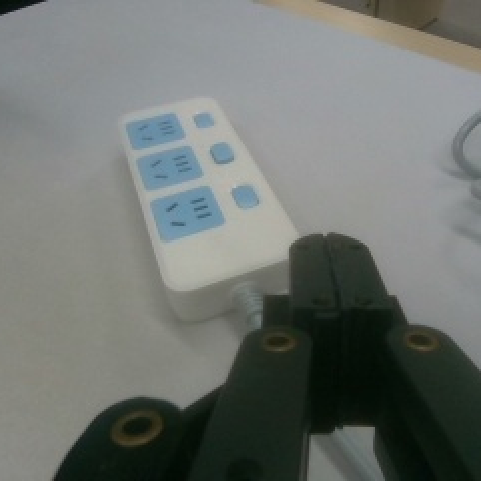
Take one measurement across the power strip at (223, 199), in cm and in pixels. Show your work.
Real span ≈ 6.8 cm
Endpoints: (148, 222), (267, 186)
Apparent span = √((267 − 148)² + (222 − 186)²) = 124 px
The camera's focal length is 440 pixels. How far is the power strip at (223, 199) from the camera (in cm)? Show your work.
Distance from the camera = focal length × real span ÷ apparent span = 440 × 6.8 ÷ 124 = 24.1 cm
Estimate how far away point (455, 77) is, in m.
0.387
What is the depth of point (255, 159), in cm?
31.2
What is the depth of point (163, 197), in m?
0.244
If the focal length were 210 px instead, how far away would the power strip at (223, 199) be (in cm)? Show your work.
Distance from the camera = focal length × real span ÷ apparent span = 210 × 6.8 ÷ 124 = 11.5 cm
